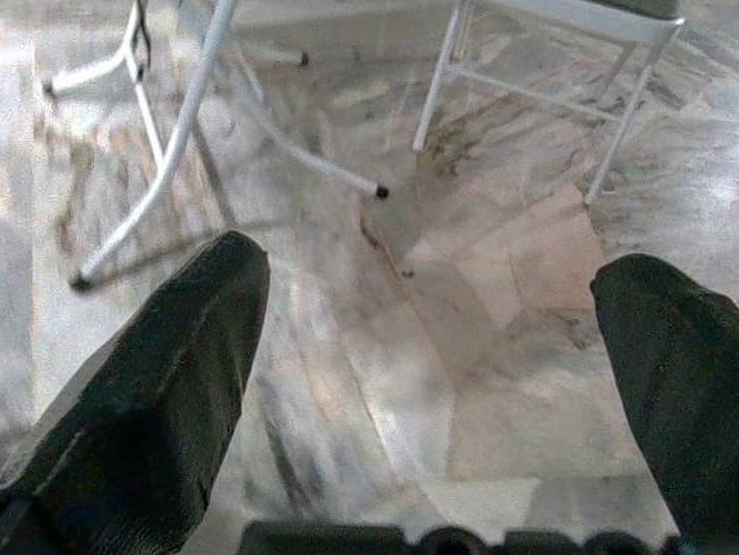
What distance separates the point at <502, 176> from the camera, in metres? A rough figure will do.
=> about 1.16 metres
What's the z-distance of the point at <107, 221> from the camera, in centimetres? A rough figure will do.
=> about 99 centimetres
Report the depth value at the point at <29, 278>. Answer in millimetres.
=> about 911 millimetres
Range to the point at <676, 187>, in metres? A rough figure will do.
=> about 1.21 metres
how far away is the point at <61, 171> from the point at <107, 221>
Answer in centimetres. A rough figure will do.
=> about 17 centimetres
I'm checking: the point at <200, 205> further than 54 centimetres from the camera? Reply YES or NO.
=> YES
